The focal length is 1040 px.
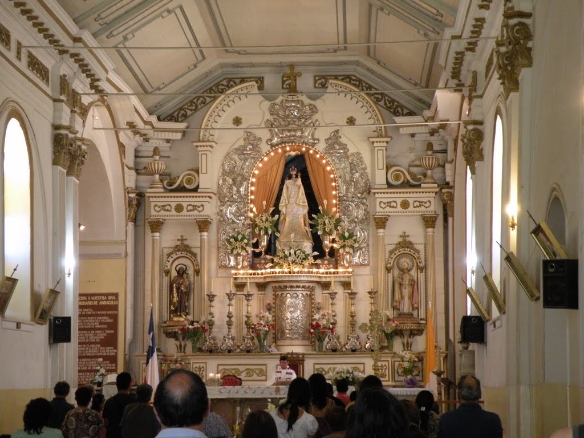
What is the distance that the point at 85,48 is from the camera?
16047mm

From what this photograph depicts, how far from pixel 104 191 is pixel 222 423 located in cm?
1335

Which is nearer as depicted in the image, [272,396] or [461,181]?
[272,396]

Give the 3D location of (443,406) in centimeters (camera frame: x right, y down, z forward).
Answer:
(300, 371, 2047)

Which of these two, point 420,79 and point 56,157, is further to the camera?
point 420,79

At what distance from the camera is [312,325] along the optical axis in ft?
69.7

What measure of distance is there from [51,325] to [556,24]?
912cm

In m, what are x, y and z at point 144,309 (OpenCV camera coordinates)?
(-3.15, 1.95, 22.16)

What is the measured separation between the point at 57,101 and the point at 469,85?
691 centimetres

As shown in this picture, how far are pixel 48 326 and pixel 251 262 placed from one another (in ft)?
23.1

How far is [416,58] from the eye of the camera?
2080 centimetres

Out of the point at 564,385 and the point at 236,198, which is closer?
the point at 564,385

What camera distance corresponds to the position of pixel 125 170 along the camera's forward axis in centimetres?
2200

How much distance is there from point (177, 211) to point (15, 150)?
7340mm

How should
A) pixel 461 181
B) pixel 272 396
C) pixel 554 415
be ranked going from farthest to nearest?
pixel 461 181 > pixel 272 396 > pixel 554 415

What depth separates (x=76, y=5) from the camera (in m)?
16.7

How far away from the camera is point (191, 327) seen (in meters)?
21.2

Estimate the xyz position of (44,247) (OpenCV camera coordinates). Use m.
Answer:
(-3.86, 0.45, 16.14)

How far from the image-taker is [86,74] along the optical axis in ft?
58.4

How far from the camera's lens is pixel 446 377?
68.7 ft

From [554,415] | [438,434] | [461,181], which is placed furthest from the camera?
[461,181]

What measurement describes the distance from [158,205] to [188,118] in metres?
2.17

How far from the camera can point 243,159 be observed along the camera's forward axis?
22.8m
